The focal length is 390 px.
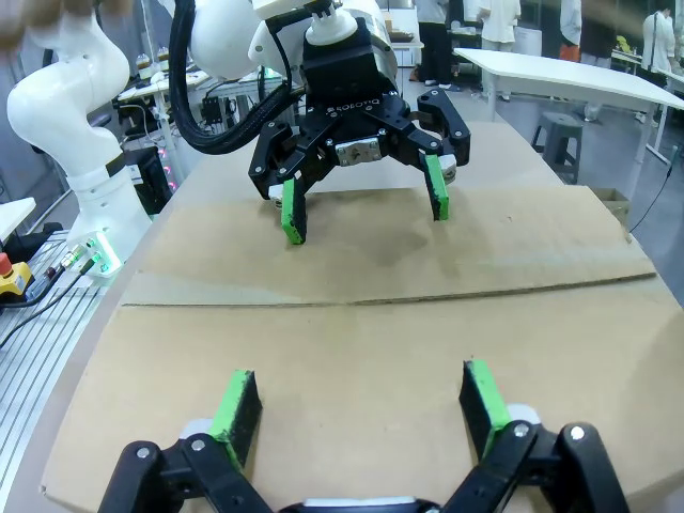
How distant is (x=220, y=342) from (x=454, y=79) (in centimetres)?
452.2

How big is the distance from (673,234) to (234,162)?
94.86 inches

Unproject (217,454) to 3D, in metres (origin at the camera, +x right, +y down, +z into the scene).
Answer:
(-0.032, 0.048, 0.086)

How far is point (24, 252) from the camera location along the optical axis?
950mm

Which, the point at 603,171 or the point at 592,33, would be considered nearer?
the point at 603,171

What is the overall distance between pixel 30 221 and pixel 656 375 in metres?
4.011

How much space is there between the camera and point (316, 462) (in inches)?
4.80

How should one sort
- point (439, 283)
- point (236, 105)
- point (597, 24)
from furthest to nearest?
1. point (597, 24)
2. point (236, 105)
3. point (439, 283)

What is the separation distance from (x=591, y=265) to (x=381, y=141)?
6.24 inches

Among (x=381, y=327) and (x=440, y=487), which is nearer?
(x=440, y=487)

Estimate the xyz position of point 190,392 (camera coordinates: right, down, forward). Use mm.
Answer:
(-64, 53, 148)

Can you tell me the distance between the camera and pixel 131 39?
11.735 feet

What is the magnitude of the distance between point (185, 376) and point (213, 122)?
2.079m

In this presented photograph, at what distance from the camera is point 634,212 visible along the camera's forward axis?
190.7cm

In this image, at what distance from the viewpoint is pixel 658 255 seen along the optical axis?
156.9 centimetres

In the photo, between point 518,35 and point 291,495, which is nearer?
point 291,495

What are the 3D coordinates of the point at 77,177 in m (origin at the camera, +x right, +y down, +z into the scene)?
(-0.450, -0.148, 0.536)

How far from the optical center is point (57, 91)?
42.9 cm

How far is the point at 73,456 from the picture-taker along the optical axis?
117 millimetres

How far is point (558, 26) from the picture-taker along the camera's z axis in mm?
3203

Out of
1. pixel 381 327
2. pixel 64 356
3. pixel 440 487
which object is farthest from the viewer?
pixel 64 356

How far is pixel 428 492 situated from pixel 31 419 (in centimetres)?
57.3

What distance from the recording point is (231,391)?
120mm
